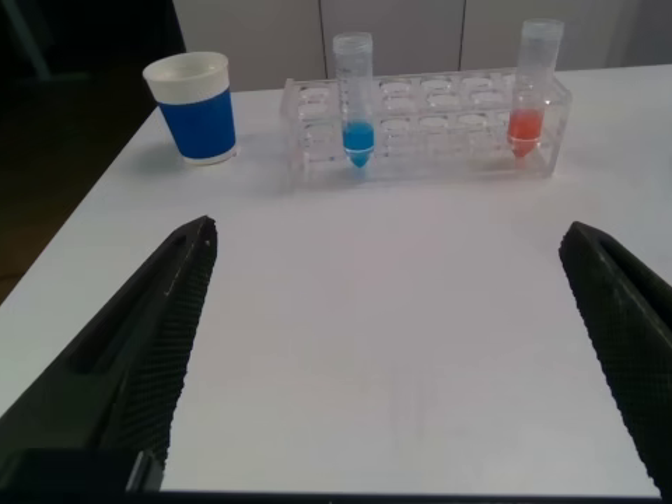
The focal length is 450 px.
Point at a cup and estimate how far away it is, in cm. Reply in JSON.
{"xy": [191, 119], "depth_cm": 42.4}
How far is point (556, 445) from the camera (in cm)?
22.7
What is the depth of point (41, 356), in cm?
29.4
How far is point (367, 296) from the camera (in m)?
0.313
